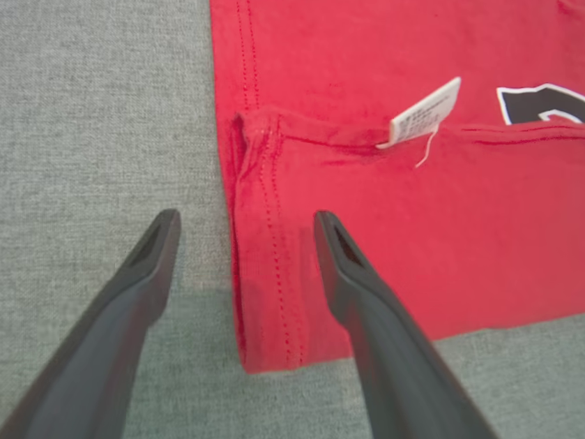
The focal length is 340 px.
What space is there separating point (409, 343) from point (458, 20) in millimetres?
183

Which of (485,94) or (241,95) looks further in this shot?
(485,94)

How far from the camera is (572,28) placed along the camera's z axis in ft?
0.689

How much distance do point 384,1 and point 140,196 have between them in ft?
0.502

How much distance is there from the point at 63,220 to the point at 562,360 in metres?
0.206

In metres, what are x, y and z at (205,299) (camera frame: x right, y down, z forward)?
(-0.030, 0.028, 0.116)

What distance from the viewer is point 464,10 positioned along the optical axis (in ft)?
0.617

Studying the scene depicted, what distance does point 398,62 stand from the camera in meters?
0.165

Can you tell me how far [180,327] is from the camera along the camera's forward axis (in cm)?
11.1

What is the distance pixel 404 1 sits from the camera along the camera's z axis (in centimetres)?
17.5

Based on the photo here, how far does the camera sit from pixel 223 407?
11.2cm

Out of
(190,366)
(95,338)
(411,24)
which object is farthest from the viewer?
(411,24)

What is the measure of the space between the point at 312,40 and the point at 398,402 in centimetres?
14.5

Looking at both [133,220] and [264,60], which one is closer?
[133,220]

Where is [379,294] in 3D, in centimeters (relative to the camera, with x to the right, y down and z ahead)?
(1.9, 1.6, 8.0)

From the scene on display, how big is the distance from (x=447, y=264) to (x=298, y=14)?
5.06 inches

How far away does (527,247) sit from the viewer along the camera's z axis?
166mm

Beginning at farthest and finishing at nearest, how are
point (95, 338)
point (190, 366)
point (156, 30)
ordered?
point (156, 30)
point (190, 366)
point (95, 338)

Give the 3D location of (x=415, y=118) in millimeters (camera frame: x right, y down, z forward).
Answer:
(42, -35, 124)

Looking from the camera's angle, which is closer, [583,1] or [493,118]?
[493,118]

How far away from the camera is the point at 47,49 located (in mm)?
116

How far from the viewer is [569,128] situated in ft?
0.595

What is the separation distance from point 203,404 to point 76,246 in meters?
0.067
